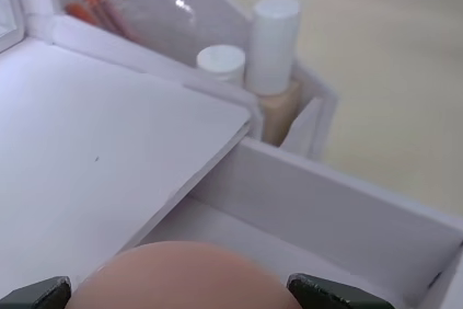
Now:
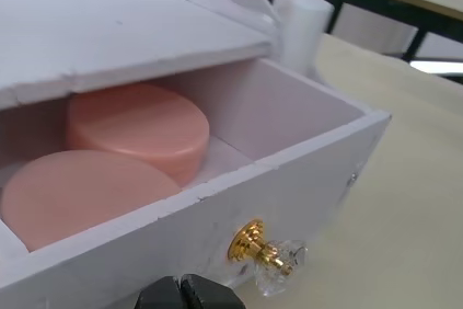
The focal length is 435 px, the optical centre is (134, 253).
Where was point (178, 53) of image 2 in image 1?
[174, 178]
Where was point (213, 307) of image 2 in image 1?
on the gripper
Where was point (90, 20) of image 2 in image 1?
[73, 153]
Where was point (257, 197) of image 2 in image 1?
out of view
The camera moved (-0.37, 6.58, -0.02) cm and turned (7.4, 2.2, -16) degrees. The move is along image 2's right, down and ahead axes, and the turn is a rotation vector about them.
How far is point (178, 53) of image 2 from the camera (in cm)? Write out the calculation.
In image 1: (174, 178)
Lens distortion: small
Corrected for the turn = (174, 178) rotated by (-7.4, -2.2, 16) degrees = (168, 246)
Disparity in y = 246 − 53 = 193 px
Pixels from centre = 246 − 253 = -7 px
Depth = (focal length × move down − pixels from centre × move ahead) ÷ disparity = (435 × 6.58 − (-7) × (-0.02)) ÷ 193 = (2862.3 − 0.14) ÷ 193 = 2862.16 ÷ 193 = 14.8 cm
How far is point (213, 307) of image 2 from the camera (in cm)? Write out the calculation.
In image 1: it moves with the camera, so can't triangulate
Estimated depth ≈ 7.7 cm
